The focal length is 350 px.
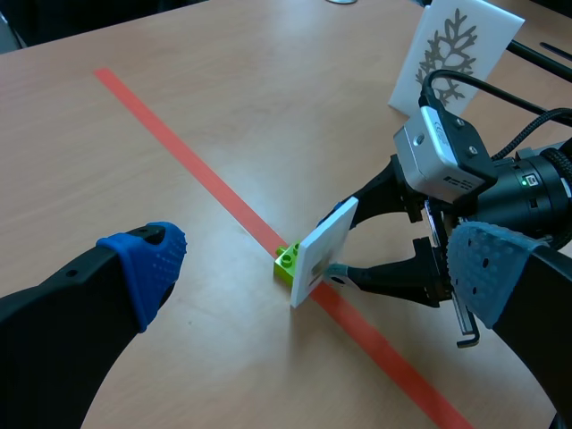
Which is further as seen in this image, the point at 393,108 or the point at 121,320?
the point at 393,108

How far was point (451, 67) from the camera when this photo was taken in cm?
39.5

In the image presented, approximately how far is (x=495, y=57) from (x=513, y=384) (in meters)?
0.315

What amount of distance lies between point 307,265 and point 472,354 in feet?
0.549

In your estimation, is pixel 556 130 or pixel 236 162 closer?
pixel 236 162

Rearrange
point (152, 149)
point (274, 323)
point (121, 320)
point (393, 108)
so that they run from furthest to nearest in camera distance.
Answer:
1. point (393, 108)
2. point (152, 149)
3. point (274, 323)
4. point (121, 320)

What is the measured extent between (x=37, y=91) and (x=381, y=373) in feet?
1.551

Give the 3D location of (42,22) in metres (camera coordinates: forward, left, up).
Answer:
(0.618, 0.438, 0.354)

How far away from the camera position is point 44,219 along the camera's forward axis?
0.313 metres

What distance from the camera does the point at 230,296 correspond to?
291mm

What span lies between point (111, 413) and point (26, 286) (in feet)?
0.414

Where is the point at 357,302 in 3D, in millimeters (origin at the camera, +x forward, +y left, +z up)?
(300, -59, -69)

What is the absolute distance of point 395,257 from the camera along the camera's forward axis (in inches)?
13.01

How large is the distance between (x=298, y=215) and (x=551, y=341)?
27.2cm

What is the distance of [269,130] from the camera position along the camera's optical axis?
0.409 m

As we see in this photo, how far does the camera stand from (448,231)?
224 mm

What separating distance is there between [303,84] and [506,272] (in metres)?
0.428

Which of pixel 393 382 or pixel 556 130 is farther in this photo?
pixel 556 130

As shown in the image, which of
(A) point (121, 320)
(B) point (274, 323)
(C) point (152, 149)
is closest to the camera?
(A) point (121, 320)

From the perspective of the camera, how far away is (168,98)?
0.421 m

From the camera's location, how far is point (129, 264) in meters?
0.087

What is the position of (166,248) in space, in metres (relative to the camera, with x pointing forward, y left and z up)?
(0.100, 0.035, -0.008)

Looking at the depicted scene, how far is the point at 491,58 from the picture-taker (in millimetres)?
366
